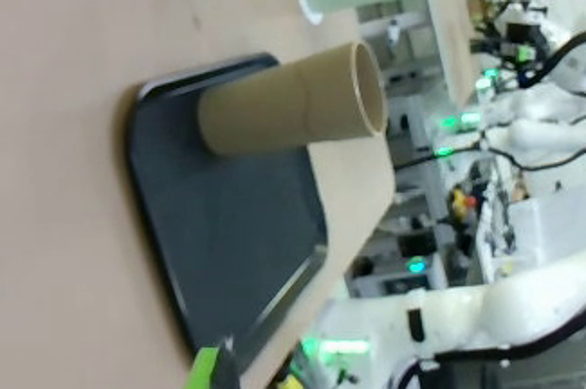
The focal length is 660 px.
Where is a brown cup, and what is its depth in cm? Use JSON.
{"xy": [291, 107], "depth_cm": 55.7}
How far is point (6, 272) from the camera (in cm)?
34.5
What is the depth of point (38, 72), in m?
0.407
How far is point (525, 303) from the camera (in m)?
0.964
